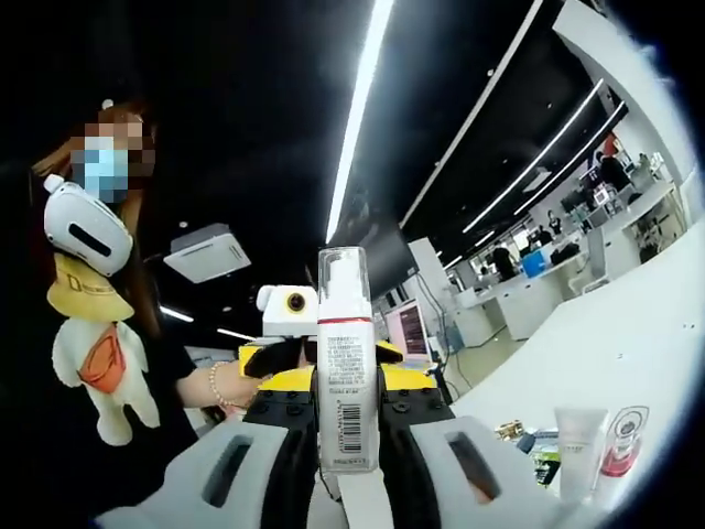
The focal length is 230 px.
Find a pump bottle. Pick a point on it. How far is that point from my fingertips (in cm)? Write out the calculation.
Where the fingertips would meet: at (368, 360), depth ≈ 12.8 cm
Pump bottle: at (346, 374), depth ≈ 9.9 cm
Ahead = object depth − fingertip depth = 9.9 − 12.8 = -2.9 cm
Right of the fingertips ≈ -1.3 cm
Down from the fingertips ≈ -0.5 cm
Distance = √(ahead² + right² + down²) = √((-2.9)² + (-1.3)² + (-0.5)²) = 3.2 cm
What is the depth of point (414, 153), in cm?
263.1
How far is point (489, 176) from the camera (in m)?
3.532
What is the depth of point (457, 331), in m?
3.668
